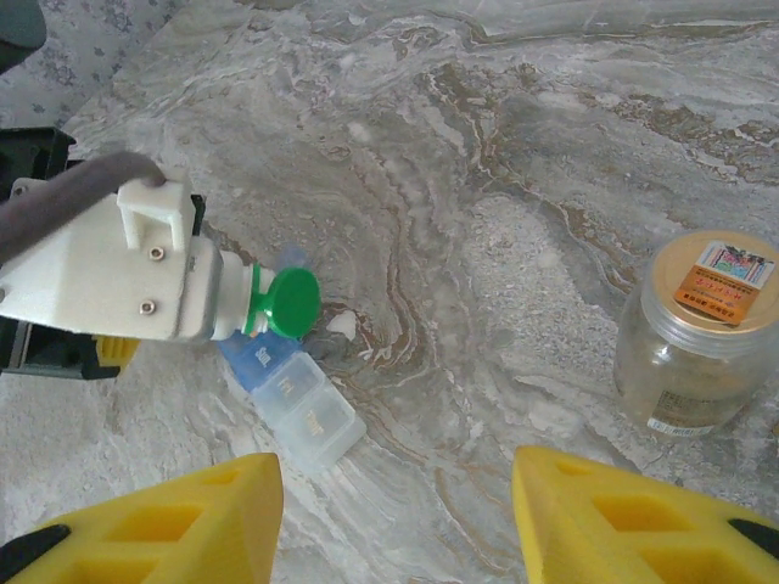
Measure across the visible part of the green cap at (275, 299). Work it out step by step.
Real span: about 3.9 cm
Edge pixels: (251, 297), (320, 305)
Span in the image = sqrt((320 - 251)^2 + (305 - 297)^2) = 69 px
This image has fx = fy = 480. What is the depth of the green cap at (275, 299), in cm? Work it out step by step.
Depth = focal length * real span / span in the image = 480 * 3.9 / 69 = 27.1 cm
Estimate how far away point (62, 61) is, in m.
0.62
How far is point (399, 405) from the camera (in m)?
0.26
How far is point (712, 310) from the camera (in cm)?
13.8
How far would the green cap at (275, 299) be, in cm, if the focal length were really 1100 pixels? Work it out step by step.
Depth = focal length * real span / span in the image = 1100 * 3.9 / 69 = 62.2 cm
